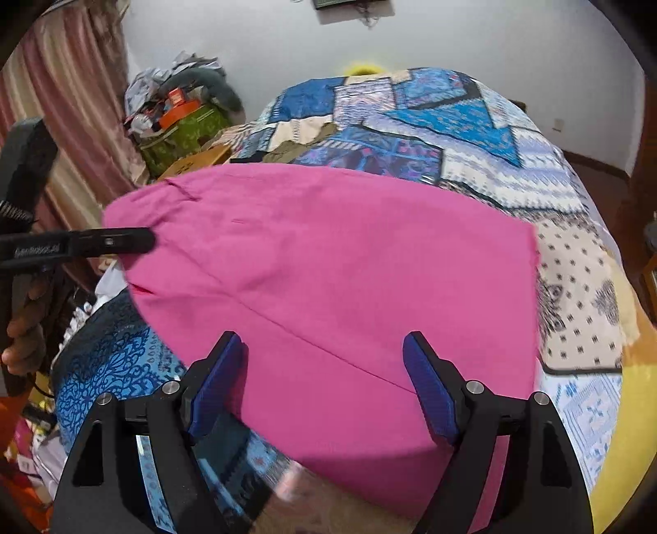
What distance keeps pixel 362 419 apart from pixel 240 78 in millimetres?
1896

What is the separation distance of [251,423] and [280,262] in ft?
0.310

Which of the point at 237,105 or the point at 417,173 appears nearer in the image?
the point at 417,173

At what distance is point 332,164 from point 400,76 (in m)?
0.523

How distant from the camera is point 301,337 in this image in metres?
0.122

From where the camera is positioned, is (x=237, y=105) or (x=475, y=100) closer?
(x=475, y=100)

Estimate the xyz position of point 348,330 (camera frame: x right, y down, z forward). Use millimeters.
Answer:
(13, 29, 124)

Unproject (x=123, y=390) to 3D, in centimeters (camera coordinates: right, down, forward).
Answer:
(-11.7, 6.9, 10.3)

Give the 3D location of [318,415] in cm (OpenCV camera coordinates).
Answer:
(-0.1, 5.9, 9.3)

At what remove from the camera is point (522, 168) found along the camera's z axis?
28.5cm

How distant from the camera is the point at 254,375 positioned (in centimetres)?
10.7

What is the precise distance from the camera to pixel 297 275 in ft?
0.488

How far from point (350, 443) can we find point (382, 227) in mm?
138

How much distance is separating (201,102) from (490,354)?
1.865 m

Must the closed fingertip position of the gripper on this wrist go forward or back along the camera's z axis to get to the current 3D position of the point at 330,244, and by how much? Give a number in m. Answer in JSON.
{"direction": "forward", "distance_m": 0.036}

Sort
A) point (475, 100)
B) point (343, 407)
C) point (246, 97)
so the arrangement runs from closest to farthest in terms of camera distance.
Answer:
point (343, 407) < point (475, 100) < point (246, 97)

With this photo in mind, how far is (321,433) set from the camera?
8.8 centimetres

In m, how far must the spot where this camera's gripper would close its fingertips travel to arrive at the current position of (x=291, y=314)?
0.023

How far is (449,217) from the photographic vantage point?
176 mm

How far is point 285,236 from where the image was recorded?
0.173m

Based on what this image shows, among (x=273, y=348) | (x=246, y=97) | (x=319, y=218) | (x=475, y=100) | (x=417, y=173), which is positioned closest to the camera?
(x=273, y=348)

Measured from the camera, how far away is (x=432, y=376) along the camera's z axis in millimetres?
78

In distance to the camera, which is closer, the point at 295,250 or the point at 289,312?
the point at 289,312

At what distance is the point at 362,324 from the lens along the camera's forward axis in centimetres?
12.6

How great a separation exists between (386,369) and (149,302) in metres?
0.147

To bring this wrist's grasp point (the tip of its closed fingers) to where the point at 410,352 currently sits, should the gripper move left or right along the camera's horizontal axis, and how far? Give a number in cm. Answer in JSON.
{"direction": "right", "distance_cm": 3.7}

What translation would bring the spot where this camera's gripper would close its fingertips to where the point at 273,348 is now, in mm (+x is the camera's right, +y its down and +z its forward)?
(-24, 0, -12)
